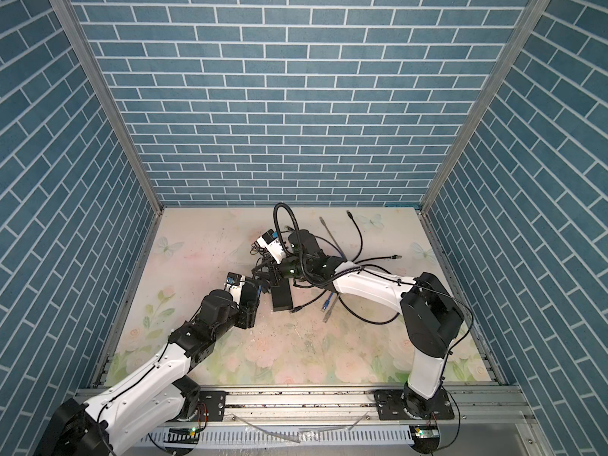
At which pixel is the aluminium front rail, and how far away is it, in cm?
(222, 407), 74.5 cm
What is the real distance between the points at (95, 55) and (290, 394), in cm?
112.2
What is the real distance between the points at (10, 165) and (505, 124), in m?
1.275
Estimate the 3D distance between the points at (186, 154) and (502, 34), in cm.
105.1
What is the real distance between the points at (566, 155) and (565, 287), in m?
0.310
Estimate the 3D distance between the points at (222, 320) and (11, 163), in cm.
55.4
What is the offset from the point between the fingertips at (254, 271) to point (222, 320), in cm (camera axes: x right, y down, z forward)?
-5.8, 8.7, -18.5
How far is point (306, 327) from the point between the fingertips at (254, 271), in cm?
25.3
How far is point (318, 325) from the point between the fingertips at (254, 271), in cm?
28.0
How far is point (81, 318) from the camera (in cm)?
78.8
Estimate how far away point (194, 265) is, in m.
1.058
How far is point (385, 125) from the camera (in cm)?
98.0
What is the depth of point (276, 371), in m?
0.813
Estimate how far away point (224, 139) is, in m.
1.025
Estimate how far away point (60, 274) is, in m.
0.717
